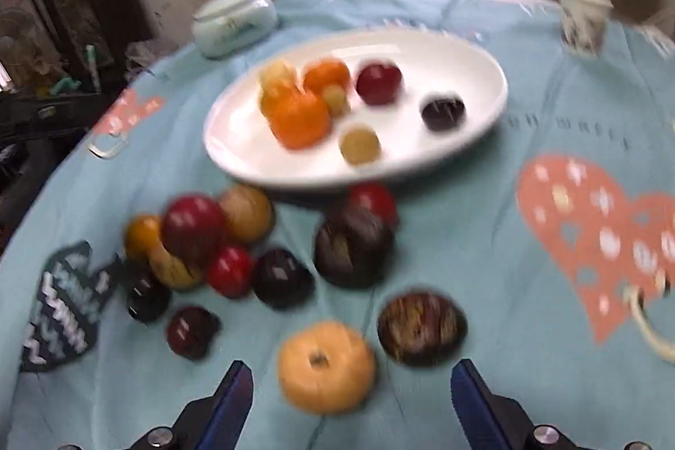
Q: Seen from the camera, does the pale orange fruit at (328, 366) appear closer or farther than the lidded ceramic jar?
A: closer
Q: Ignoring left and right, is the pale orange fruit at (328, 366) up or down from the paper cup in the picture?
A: down
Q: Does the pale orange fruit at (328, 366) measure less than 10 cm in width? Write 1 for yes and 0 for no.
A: 1
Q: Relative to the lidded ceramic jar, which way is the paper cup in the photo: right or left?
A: right
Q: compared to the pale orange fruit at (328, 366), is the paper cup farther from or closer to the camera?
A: farther
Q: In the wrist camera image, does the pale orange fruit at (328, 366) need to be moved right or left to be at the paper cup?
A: right
